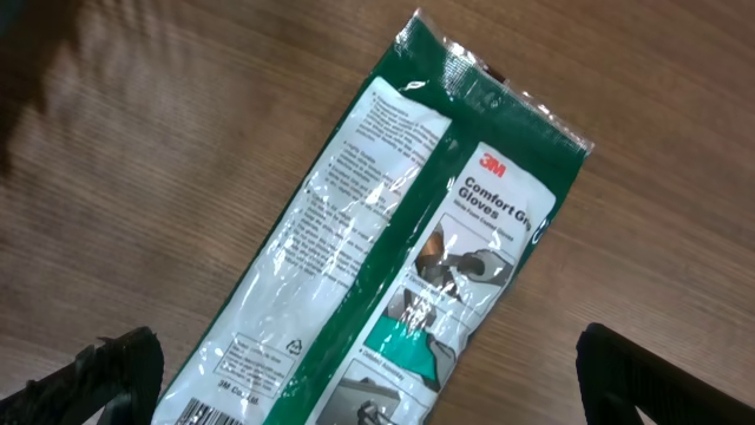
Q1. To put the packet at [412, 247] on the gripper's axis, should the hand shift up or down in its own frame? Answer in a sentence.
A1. To aim directly at the packet at [412, 247], the end effector must shift, in its own frame, down.

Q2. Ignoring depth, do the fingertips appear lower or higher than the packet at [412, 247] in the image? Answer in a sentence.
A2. In the image, the fingertips appear lower than the packet at [412, 247].

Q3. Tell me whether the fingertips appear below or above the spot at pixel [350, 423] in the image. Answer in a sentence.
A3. In the image, the fingertips are above the spot at pixel [350, 423].

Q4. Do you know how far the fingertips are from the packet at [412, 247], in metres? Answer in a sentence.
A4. The straight-line distance between the gripper tips and the packet is 0.125 meters.

